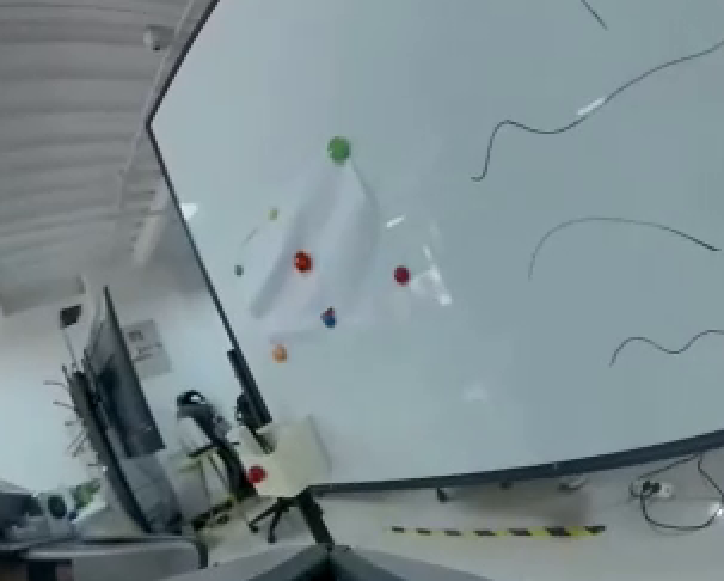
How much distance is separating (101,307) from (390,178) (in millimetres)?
1616

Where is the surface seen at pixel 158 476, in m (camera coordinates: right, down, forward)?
(-1.348, 1.195, 1.942)

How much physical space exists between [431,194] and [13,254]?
3.926 metres

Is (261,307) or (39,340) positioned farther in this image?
(39,340)

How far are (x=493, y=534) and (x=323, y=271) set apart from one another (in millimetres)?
1722

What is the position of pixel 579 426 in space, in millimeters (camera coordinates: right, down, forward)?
(276, 159, 395)

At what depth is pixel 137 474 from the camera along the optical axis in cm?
178.5

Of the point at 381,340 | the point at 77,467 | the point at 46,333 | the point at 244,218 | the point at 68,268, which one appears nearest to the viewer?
the point at 381,340

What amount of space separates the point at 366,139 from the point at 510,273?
0.269 metres

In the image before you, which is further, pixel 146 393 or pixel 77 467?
pixel 146 393

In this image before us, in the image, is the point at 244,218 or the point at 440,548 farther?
the point at 440,548

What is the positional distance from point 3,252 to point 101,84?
6.347ft

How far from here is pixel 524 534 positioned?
1.419m

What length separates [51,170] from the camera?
7.055 feet

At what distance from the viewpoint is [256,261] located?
2.241 feet

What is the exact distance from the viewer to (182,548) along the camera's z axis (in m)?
0.150

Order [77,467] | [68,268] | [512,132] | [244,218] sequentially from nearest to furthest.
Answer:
1. [512,132]
2. [244,218]
3. [77,467]
4. [68,268]

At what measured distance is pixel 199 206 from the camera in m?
0.768

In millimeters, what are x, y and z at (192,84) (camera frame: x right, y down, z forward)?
(-363, -472, 727)

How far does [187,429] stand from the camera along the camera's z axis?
3190mm

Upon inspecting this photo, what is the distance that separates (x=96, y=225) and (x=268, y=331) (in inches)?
135.56

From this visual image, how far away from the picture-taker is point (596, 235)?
1.210 feet

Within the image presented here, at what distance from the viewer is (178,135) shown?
0.781 metres
